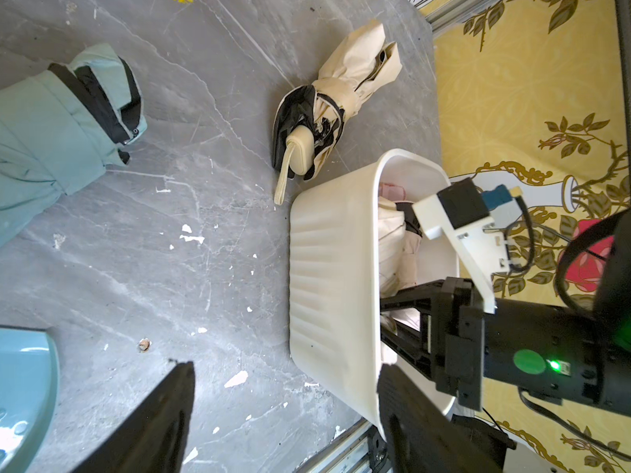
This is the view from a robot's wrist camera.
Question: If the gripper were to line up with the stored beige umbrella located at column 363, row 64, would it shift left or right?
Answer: right

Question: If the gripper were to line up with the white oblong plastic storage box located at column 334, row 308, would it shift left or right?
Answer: right

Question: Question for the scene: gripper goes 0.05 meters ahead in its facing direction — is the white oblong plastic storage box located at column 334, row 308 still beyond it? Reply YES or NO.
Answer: YES

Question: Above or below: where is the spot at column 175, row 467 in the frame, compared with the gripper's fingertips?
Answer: below

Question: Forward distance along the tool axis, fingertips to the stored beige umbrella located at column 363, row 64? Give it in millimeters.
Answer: 309

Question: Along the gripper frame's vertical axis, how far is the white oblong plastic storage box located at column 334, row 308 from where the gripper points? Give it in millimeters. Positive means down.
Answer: 87

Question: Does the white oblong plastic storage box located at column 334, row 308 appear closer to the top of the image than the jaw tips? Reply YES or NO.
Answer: YES

